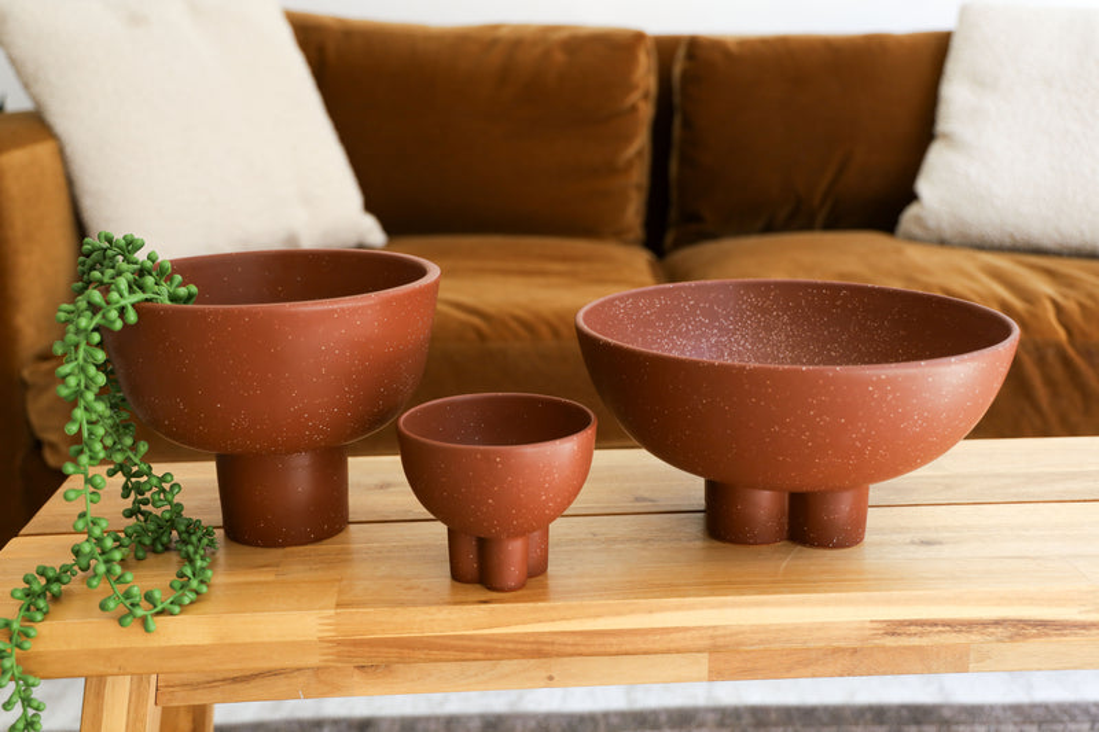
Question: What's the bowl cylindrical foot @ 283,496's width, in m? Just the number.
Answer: 0.09

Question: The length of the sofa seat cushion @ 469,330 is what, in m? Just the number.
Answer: 0.72

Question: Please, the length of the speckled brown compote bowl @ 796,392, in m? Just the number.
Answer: 0.26

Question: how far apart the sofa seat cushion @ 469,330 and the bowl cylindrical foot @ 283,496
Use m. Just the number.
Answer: 0.69

